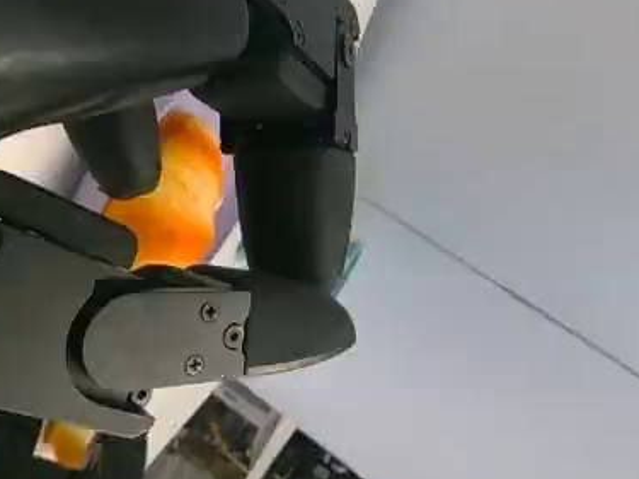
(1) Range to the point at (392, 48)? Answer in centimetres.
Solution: Approximately 62 centimetres.
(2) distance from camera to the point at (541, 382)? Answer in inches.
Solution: Approximately 26 inches.
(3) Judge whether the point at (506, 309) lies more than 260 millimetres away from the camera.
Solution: Yep.
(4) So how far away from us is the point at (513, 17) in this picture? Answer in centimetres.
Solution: Approximately 55 centimetres.
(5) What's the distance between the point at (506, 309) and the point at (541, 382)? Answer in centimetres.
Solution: Approximately 8 centimetres.
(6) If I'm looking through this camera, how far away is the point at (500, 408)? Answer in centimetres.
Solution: Approximately 68 centimetres.
